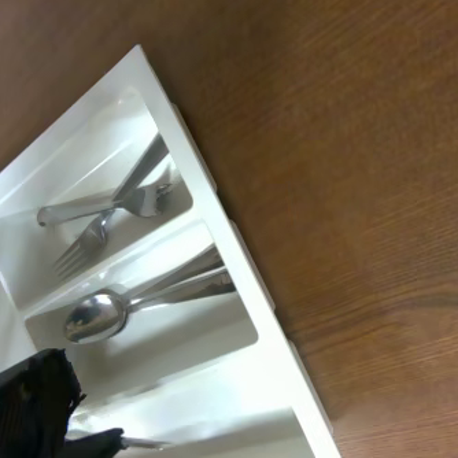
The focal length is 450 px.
Operator: The utensil @ (100, 313), left or right of the fingertips, and how much?
Robot: left: 165 mm
Operator: Would a 100 mm advance of the TCP along its approach vector fall short of the utensil @ (100, 313)? (Y/N)
Robot: Y
